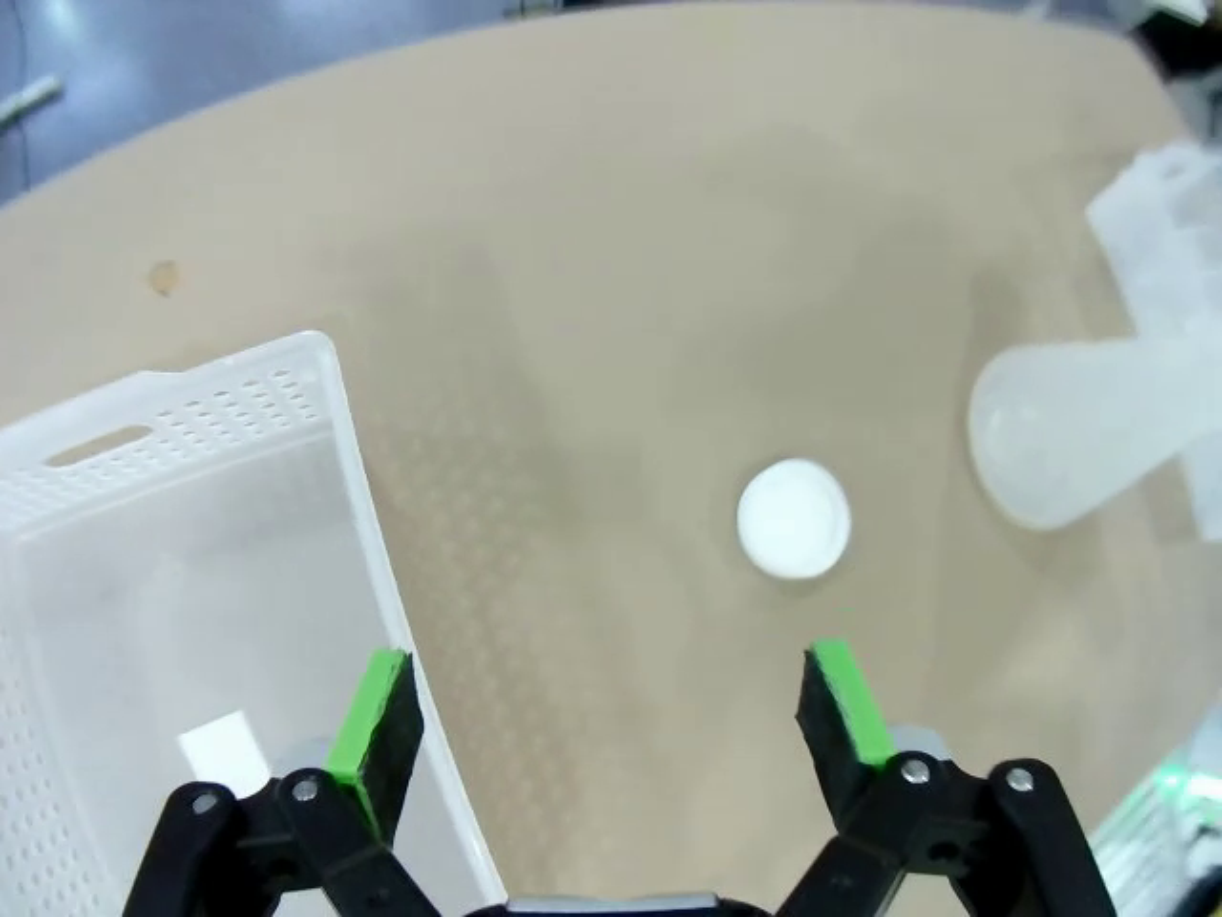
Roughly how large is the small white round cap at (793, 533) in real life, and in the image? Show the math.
Real size ~ 5.6 cm
Edges: (793, 459), (793, 579)
Apparent size = 579 - 459 = 120 px
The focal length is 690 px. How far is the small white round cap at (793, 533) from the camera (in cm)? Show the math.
Depth = focal length * real size / apparent size = 690 * 5.6 / 120 = 32.2 cm
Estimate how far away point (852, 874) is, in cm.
7.3
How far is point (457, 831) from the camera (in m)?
0.262
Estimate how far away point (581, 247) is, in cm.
32.5
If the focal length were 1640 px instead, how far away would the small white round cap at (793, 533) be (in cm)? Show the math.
Depth = focal length * real size / apparent size = 1640 * 5.6 / 120 = 76.5 cm
